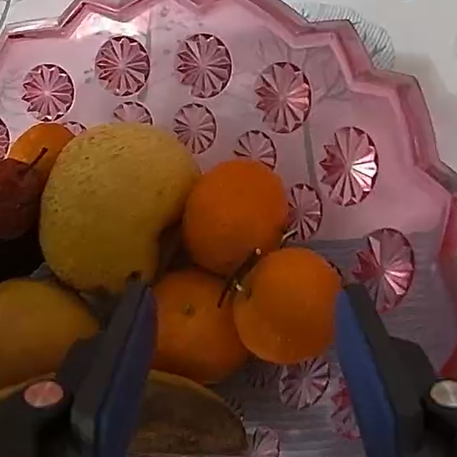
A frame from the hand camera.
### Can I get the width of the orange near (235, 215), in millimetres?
~42 mm

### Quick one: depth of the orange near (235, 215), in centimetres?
~17.8 cm

